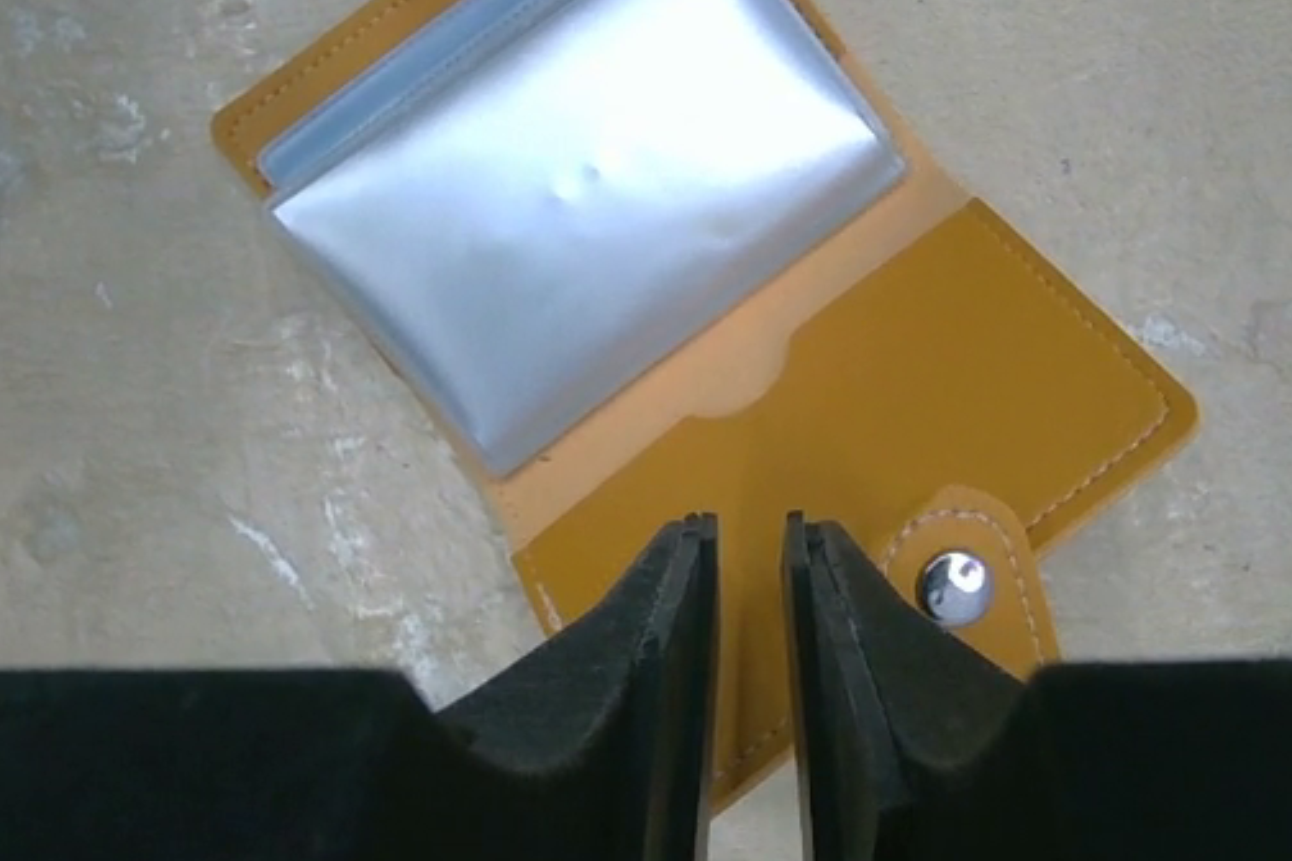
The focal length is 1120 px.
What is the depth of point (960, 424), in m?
0.171
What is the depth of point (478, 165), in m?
0.190
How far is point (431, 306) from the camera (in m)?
0.192
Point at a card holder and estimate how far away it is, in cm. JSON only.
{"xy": [895, 388], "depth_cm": 18.0}
